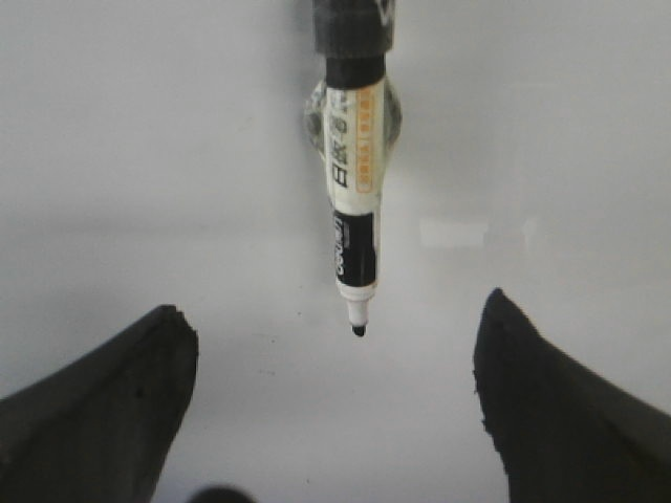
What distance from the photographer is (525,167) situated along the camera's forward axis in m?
0.180

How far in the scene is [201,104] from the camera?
163mm

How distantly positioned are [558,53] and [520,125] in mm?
24

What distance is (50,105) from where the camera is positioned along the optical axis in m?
0.161

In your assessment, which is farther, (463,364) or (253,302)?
(463,364)

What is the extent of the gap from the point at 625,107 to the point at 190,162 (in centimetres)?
14.5

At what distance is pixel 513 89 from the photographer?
16.3 centimetres

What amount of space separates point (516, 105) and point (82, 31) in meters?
0.133

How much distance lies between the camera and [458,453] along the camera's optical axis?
0.937 ft

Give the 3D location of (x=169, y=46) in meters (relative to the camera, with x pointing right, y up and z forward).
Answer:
(-0.049, 0.054, 0.153)

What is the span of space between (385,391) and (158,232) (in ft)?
0.436

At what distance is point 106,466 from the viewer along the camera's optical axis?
82 mm

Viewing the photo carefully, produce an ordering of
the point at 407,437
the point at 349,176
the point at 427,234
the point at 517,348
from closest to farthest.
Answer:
1. the point at 517,348
2. the point at 349,176
3. the point at 427,234
4. the point at 407,437

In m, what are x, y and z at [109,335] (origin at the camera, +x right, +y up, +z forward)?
(-0.097, -0.046, 0.221)

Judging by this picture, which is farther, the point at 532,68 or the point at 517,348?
the point at 532,68

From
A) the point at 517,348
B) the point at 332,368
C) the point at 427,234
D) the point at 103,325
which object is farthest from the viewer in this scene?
the point at 332,368

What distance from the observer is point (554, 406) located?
83 mm

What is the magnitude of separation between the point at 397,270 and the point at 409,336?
40 mm

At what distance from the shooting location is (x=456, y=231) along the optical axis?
0.195 meters

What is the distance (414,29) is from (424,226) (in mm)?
72

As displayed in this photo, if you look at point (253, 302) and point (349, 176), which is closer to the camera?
point (349, 176)

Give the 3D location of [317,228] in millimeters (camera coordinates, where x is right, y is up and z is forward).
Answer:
(-7, 0, 192)

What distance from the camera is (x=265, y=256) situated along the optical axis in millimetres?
199
